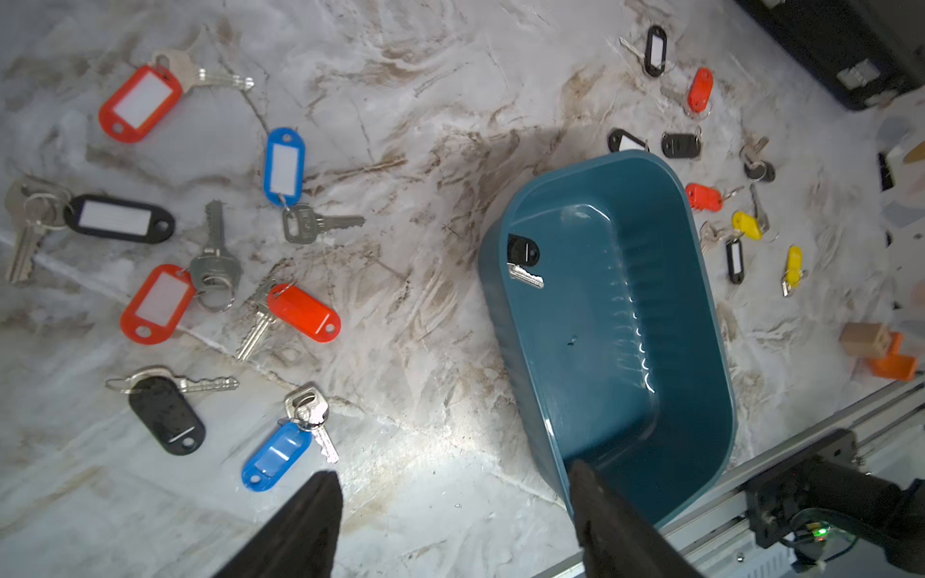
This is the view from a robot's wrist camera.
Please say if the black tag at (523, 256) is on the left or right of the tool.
right

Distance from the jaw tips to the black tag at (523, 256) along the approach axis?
188 mm more.

